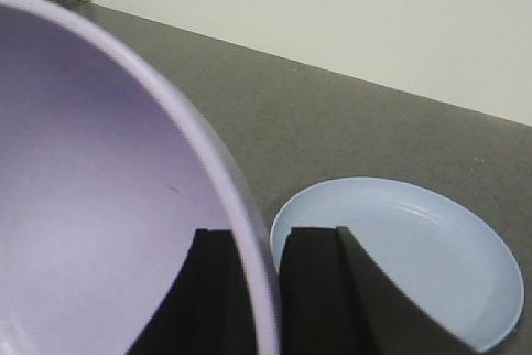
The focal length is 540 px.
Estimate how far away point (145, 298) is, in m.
0.147
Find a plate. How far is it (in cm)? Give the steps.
Location: (445, 258)
Endpoints: (288, 201), (524, 299)
Apparent size = sqrt((524 - 288)**2 + (299 - 201)**2) = 256 px
Physical size ~ 22.4 cm
Distance from the camera = focal length * physical size / apparent size = 540 * 22.4 / 256 = 47.2 cm
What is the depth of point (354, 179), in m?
0.585
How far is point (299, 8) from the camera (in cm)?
92.4
